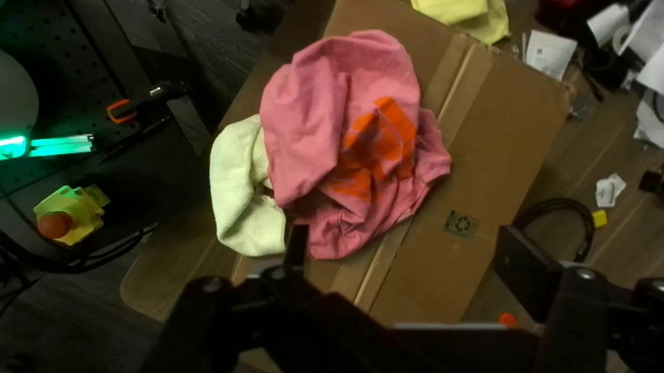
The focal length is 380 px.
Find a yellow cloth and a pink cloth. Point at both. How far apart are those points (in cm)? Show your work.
Yellow cloth: pixel (478, 16), depth ≈ 72.0 cm
Pink cloth: pixel (354, 139), depth ≈ 45.6 cm
Gap across the image ≈ 36.5 cm
Depth gap = 72.0 − 45.6 = 26.4 cm
Total distance = √(gap across the image² + depth gap²) = √(36.5² + 26.4²) = 45.0 cm
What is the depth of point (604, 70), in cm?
78.0
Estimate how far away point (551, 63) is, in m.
0.766
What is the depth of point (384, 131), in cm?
46.1
